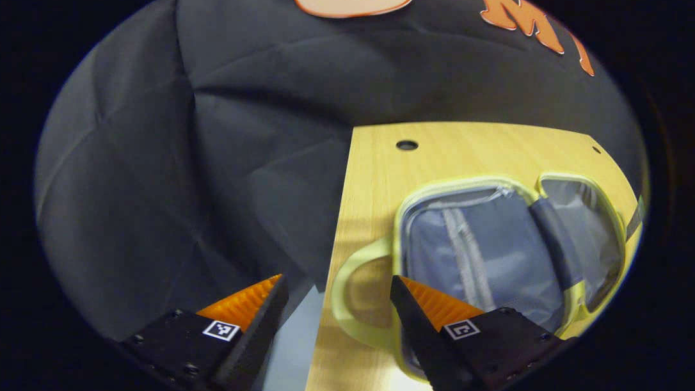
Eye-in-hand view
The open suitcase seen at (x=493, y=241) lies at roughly 16.5 cm from the camera.
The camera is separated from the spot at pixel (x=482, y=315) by 6.6 cm.
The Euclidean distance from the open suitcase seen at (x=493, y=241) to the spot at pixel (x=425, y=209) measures 8.5 cm.
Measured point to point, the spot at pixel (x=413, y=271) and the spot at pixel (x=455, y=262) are 4.2 cm apart.
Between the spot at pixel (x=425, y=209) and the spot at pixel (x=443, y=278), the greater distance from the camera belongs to the spot at pixel (x=425, y=209).
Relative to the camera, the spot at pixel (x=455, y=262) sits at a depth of 16.2 cm.
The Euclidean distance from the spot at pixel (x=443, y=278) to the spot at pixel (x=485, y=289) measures 4.5 cm.
